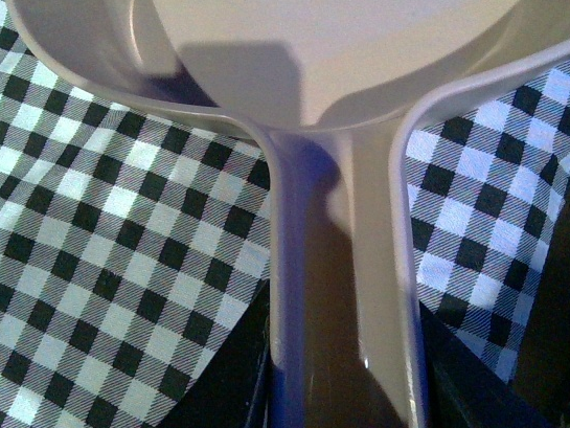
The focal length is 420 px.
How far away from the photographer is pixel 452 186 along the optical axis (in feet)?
0.50

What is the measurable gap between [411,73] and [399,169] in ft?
0.30

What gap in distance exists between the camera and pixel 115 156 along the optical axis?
0.585 feet

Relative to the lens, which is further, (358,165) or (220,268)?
(220,268)

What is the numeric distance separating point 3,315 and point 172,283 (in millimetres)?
75

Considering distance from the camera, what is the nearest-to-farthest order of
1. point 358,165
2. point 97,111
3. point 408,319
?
point 408,319
point 358,165
point 97,111

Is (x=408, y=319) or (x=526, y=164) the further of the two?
(x=526, y=164)

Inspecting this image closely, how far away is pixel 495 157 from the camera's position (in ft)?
0.50

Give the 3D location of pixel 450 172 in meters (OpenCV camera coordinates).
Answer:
(0.061, -0.015, 0.152)

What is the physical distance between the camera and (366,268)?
91 mm

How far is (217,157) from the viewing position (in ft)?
0.56

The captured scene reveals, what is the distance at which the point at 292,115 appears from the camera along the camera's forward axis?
16.2cm

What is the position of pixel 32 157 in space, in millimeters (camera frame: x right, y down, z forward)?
(-112, -25, 187)

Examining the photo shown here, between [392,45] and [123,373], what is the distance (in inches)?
6.44

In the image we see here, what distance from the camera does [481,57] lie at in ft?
0.50

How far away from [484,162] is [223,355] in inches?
4.81

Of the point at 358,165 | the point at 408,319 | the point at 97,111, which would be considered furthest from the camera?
the point at 97,111

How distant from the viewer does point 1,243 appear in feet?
0.59

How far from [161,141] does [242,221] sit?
0.05 m

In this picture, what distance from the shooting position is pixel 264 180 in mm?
163

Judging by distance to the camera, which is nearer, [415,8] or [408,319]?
[408,319]

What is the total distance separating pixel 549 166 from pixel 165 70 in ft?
0.52

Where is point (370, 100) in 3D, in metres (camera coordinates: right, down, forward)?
(0.033, -0.043, 0.158)
